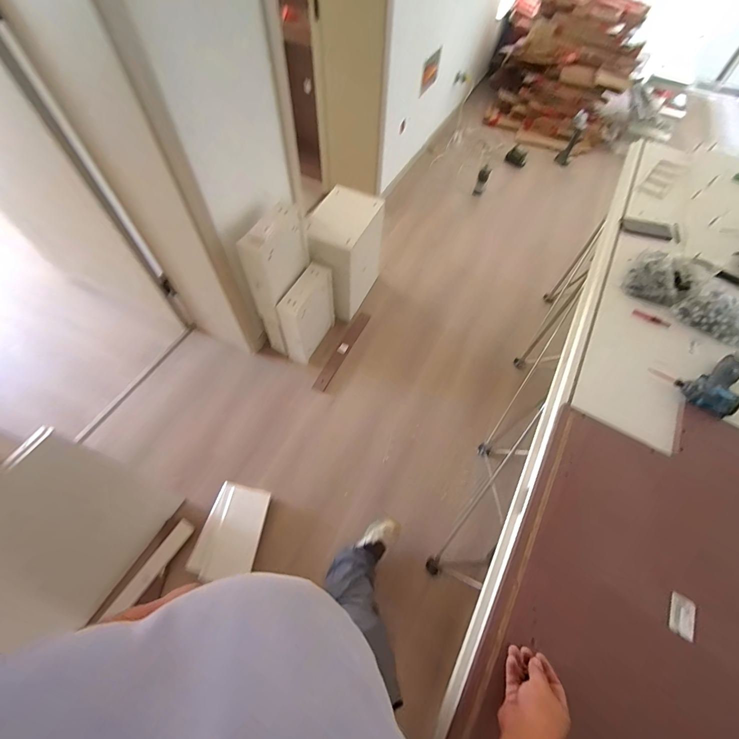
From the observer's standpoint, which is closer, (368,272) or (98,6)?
(98,6)

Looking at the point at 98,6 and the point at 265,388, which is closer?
the point at 98,6

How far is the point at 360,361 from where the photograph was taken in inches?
70.68

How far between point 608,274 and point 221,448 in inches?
65.78

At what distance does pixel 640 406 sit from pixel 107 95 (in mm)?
1865

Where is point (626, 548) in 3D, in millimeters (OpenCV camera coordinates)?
(623, 434, 850)

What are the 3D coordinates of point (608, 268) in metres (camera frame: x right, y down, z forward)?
(0.783, -0.331, 1.148)

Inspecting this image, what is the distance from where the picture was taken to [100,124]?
1188 millimetres

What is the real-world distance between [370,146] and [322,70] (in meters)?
0.467

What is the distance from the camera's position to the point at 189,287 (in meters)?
1.715

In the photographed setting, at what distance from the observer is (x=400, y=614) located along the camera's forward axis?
1348mm

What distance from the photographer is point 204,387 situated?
176.8 cm

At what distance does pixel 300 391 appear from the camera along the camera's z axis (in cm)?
173.2

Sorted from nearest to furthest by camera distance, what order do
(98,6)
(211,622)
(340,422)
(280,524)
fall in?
(211,622), (98,6), (280,524), (340,422)

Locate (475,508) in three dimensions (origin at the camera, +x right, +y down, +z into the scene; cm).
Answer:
(37.2, 48.9, 123.3)

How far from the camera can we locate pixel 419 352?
71.31 inches

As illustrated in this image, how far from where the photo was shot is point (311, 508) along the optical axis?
4.727ft

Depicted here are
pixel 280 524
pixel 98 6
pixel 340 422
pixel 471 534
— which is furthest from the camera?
pixel 340 422

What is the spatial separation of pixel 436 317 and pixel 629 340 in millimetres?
1067

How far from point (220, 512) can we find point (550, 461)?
125.5cm

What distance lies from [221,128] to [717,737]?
2.130m

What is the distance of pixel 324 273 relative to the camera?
159.1 cm

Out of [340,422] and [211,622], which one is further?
[340,422]
